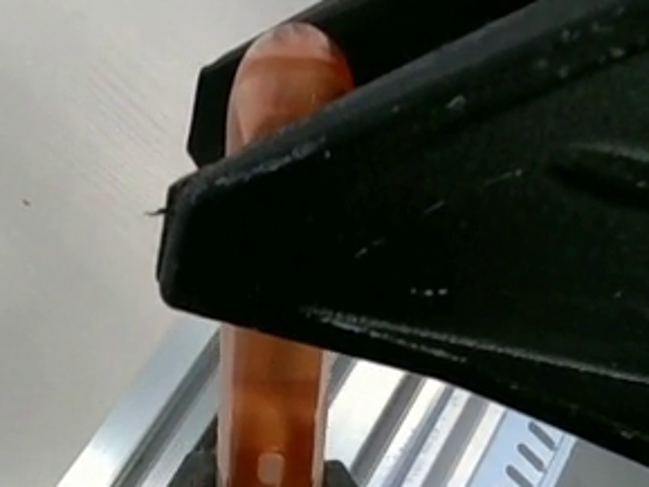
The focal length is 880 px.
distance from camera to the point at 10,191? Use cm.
26.7 cm.
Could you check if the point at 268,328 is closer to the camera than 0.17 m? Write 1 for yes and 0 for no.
1
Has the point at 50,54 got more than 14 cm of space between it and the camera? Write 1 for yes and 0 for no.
1
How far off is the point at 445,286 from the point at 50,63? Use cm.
23.5 cm.
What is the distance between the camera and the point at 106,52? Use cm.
29.5 cm.
